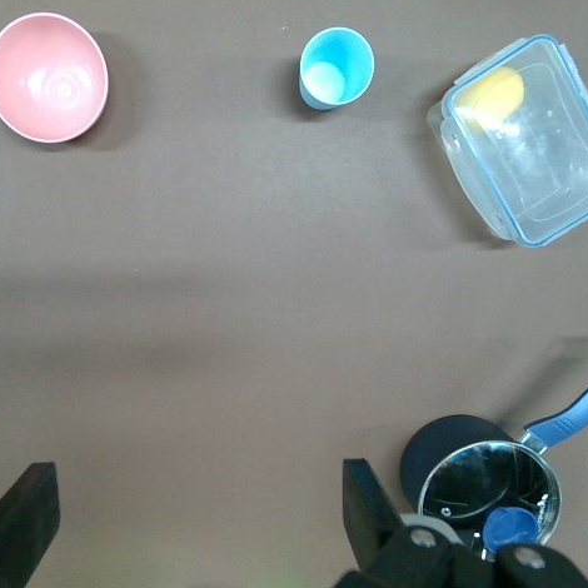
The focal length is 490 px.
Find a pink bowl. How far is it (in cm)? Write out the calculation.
Location: (46, 78)
Endpoints: (46, 13), (46, 141)
Apparent span = 141 - 13 = 128 px
Actual span: about 13.8 cm
Distance = focal length * actual span / apparent span = 490 * 13.8 / 128 = 52.8 cm
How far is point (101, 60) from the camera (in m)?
0.54
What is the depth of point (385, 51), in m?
0.57
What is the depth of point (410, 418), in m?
0.65
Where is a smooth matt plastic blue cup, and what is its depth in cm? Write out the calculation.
Location: (338, 63)
Endpoints: (300, 68), (373, 68)
Apparent span = 373 - 300 = 73 px
Actual span: about 8.2 cm
Distance = focal length * actual span / apparent span = 490 * 8.2 / 73 = 55.0 cm
